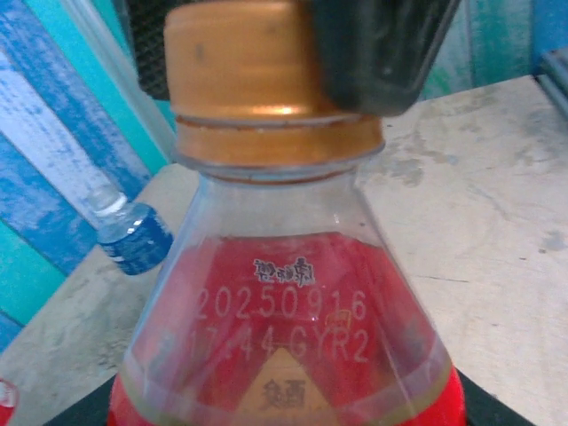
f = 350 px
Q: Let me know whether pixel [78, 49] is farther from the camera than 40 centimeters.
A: yes
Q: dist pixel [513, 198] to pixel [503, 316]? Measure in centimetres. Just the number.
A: 13.6
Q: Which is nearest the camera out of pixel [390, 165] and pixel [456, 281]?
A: pixel [456, 281]
